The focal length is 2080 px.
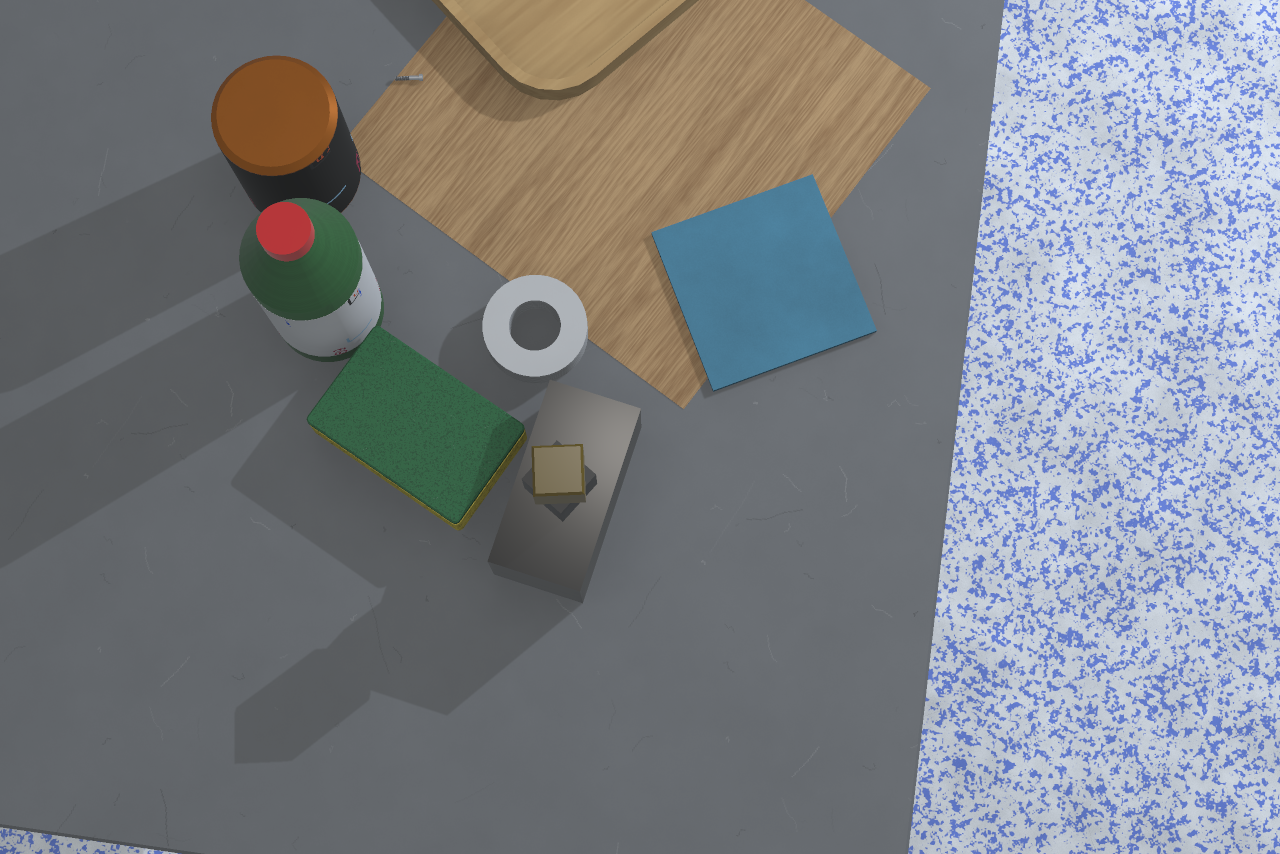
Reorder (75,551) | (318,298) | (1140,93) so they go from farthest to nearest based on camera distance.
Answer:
1. (1140,93)
2. (75,551)
3. (318,298)

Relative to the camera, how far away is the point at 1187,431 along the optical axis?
1.98 metres

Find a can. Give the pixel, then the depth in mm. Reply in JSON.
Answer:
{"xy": [285, 134], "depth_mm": 1207}

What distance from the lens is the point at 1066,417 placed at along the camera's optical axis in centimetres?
198.3

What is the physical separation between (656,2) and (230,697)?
1.683ft

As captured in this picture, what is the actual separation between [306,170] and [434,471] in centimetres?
19.3

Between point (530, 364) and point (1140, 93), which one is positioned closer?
point (530, 364)

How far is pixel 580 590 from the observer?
47.53 inches

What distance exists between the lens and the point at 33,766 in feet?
4.07

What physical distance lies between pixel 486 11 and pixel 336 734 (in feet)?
1.53

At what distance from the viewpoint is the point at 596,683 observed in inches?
49.25

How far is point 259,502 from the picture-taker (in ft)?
4.18

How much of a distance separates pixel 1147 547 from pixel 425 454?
938 millimetres

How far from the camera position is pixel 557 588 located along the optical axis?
1.23 meters

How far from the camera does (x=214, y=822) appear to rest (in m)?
1.24

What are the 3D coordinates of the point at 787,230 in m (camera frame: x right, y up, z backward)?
(0.093, 0.123, -1.305)

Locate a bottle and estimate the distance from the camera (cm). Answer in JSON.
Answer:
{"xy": [311, 278], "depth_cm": 116.1}

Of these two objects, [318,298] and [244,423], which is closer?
[318,298]

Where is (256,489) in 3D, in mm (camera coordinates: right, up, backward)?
(-235, -38, -1276)
